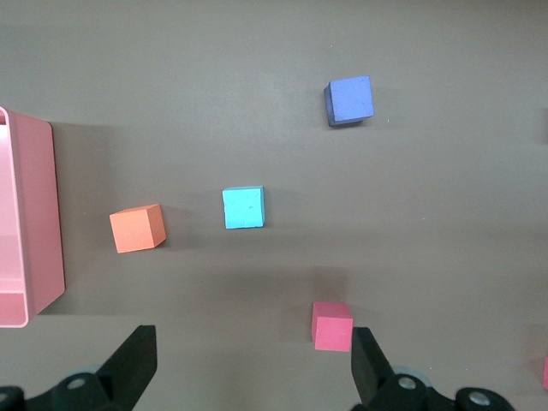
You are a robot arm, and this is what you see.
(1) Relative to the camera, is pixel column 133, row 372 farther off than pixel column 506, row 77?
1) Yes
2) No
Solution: 2)
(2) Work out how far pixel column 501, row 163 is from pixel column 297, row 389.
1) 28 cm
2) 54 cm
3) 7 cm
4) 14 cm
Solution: 2)
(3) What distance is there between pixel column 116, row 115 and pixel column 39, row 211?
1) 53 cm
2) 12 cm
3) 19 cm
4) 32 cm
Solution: 3)
